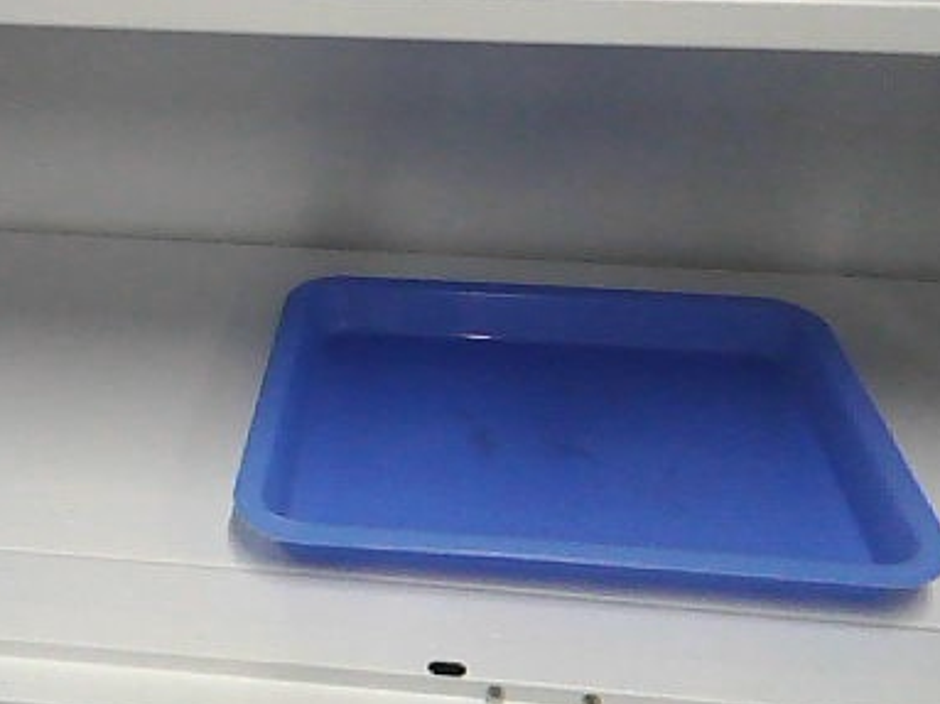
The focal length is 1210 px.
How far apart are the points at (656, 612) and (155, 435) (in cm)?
28.7
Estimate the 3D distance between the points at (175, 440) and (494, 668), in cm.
23.4
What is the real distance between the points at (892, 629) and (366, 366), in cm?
32.0
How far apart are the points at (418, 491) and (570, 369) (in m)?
0.158
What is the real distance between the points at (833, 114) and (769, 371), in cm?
21.3
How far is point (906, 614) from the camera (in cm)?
55.9
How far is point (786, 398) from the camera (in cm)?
71.3
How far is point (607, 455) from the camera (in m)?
0.661
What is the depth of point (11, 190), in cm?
92.5
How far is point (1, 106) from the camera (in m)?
0.895
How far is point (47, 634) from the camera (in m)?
0.547
